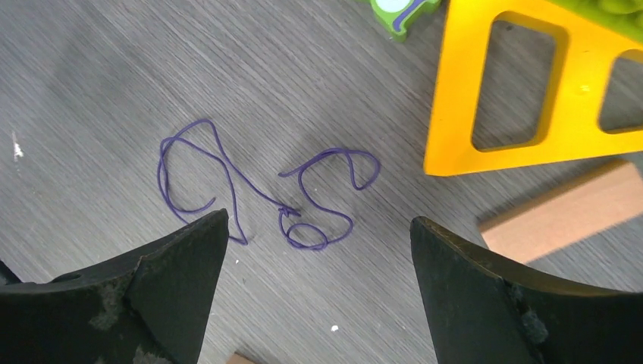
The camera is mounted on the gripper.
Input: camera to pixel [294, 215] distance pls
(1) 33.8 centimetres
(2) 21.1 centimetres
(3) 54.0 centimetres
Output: (2) 21.1 centimetres
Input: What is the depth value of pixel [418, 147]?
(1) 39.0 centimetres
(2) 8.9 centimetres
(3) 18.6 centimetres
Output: (3) 18.6 centimetres
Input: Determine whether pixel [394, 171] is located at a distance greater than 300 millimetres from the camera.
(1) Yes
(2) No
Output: (2) No
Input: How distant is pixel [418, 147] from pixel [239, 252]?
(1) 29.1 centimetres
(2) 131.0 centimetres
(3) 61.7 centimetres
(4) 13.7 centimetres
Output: (4) 13.7 centimetres
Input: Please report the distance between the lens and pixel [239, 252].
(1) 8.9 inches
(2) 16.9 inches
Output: (1) 8.9 inches
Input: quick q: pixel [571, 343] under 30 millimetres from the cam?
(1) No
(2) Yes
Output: (1) No
